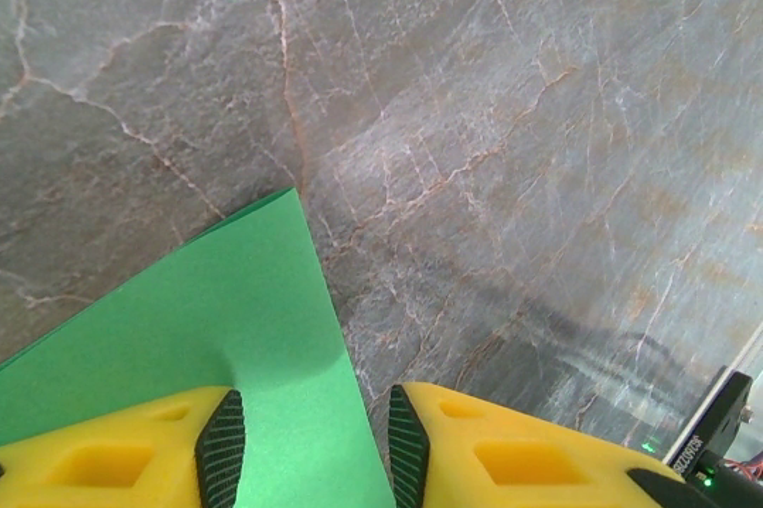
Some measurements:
hand lined up w/ the green sheet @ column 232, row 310 to within 0.91 centimeters?
[a] No
[b] Yes
Answer:
[a]
What's the z-distance of the green sheet from the camera?
[a] 39.1 centimeters
[b] 83.3 centimeters
[c] 8.6 centimeters
[d] 18.3 centimeters
Answer:
[c]
